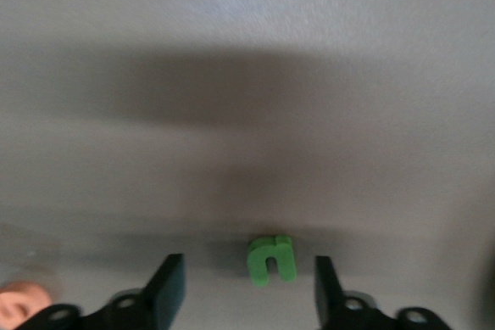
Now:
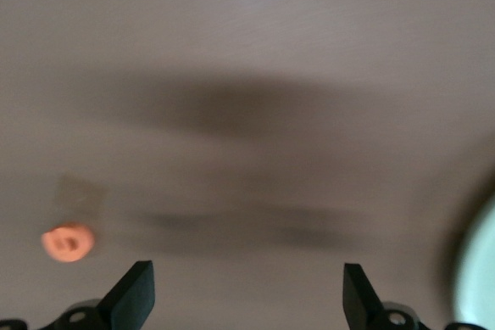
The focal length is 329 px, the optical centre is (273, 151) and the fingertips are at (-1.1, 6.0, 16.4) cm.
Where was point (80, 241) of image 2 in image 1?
[32, 305]
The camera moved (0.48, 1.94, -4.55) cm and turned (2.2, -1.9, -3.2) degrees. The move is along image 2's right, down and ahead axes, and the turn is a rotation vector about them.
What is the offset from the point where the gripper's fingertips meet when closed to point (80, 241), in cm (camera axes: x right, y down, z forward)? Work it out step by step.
In image 1: (32, 305)
Lens distortion: small
Corrected for the turn = (32, 305) rotated by (-2.2, 1.9, 3.2) degrees = (36, 303)
Disparity in y = 303 - 241 = 62 px
Pixels from centre = 303 - 151 = 152 px
Depth = (focal length × move down - pixels from centre × move ahead) / disparity = (329 × 1.94 - 152 × (-4.55)) / 62 = (638.26 - (-691.6)) / 62 = 1329.86 / 62 = 21.4 cm
Right of the camera = (x - centre x) × depth / focal length = (80 - 273) × 21.4 / 329 = -12.6 cm
Down from the camera = (y - centre y) × depth / focal length = (241 - 151) × 21.4 / 329 = 5.9 cm
From the fingertips = (right, down, depth) - fingertips = (-12.6, 5.9, 21.4) - (-1.1, 6.0, 16.4) = (-11.5, -0.1, 5.0) cm
If I closed now, would that point be between the fingertips? no
